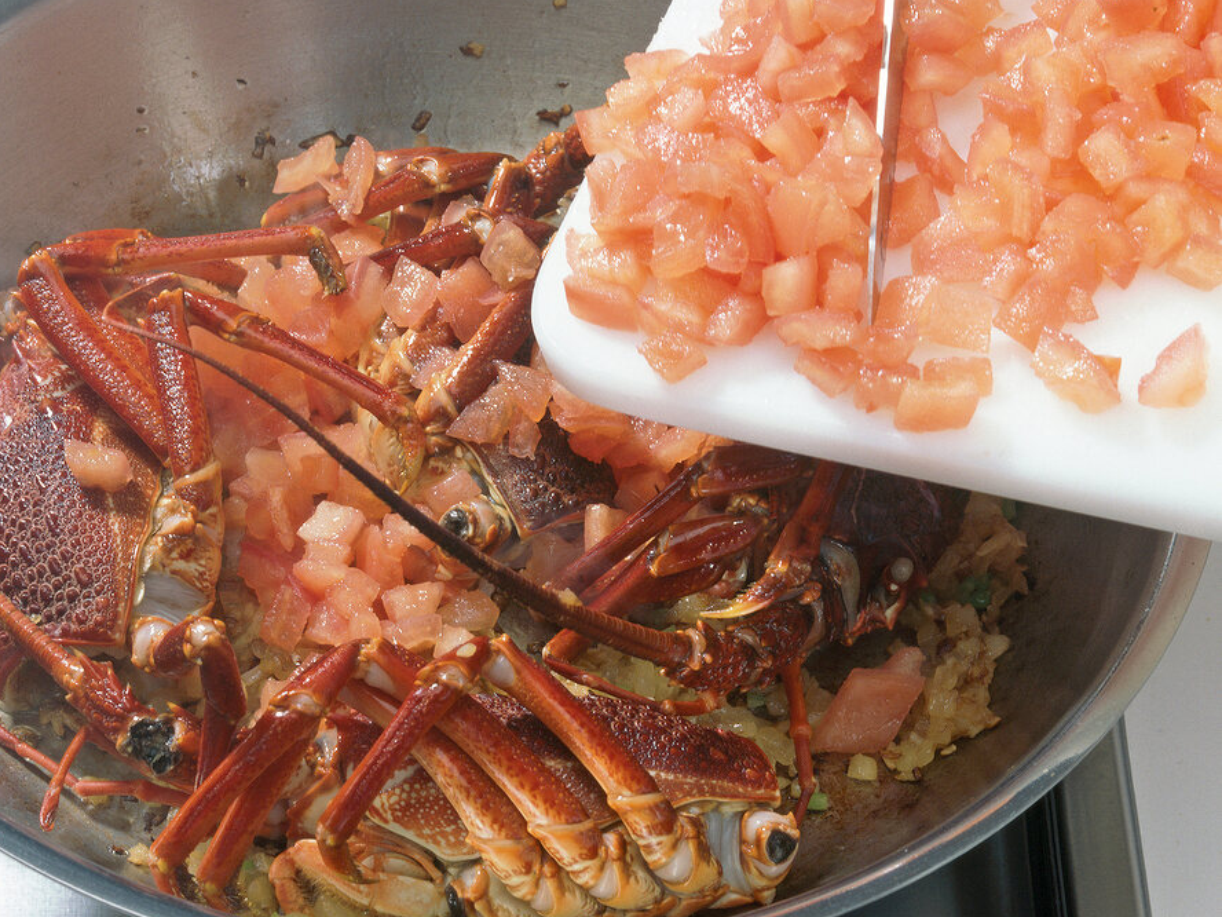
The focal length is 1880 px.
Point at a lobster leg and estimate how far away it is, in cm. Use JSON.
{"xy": [542, 797], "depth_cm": 35.4}
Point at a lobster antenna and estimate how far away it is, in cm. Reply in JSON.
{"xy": [454, 543], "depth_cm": 32.9}
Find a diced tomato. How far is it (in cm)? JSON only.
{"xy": [871, 705], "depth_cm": 39.5}
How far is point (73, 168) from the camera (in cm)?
45.2
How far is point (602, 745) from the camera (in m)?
0.35
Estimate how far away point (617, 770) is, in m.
0.35
